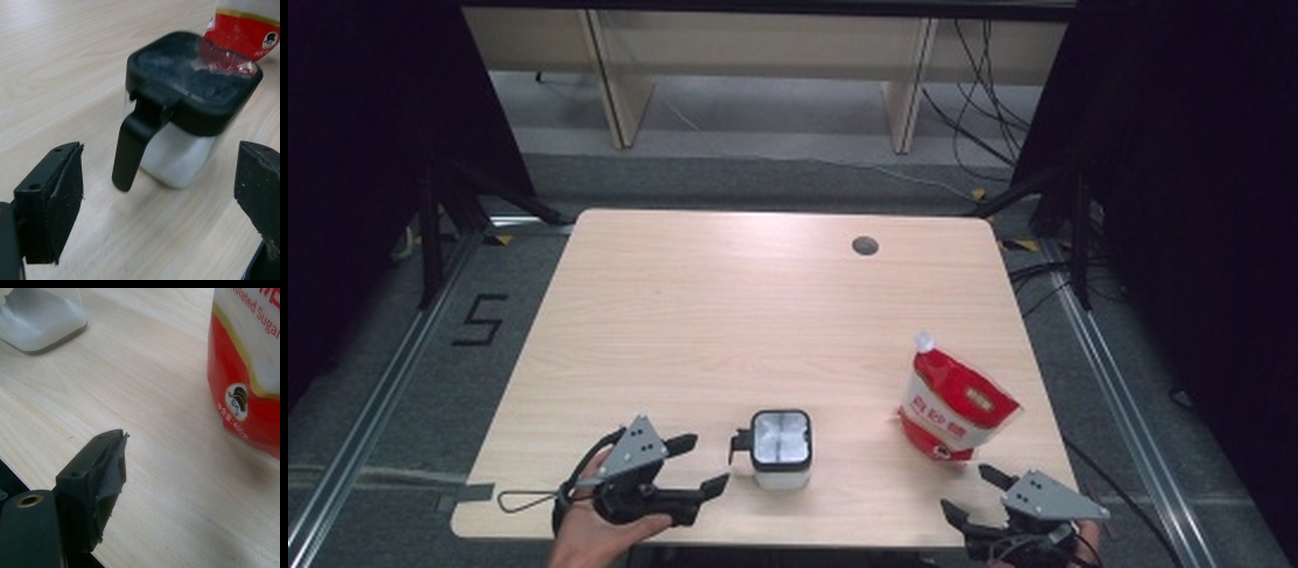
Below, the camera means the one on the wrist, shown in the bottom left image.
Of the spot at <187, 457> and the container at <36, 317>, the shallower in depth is the spot at <187, 457>.
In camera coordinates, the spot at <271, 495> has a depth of 14 cm.
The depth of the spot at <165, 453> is 17 cm.
